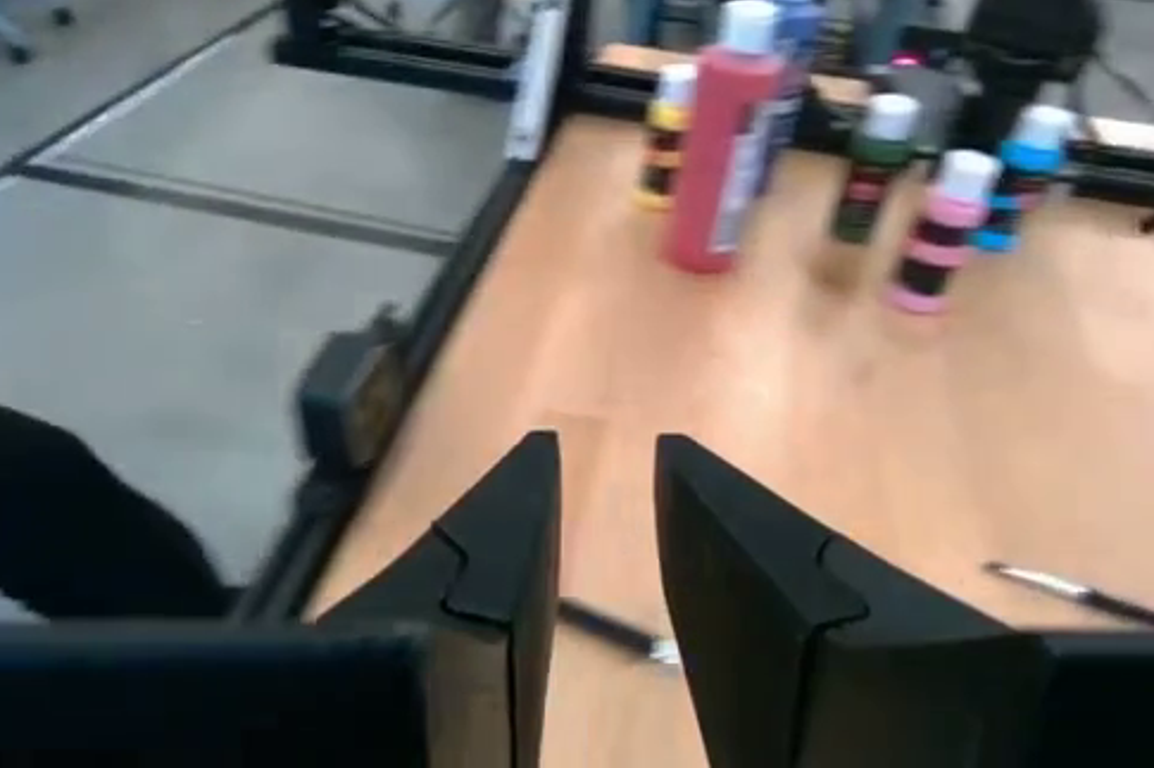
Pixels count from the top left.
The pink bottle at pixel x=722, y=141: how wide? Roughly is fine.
5 cm.

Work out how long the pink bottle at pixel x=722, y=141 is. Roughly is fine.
16 cm.

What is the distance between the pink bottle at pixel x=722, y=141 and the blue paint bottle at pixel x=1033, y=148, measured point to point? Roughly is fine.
23 cm.

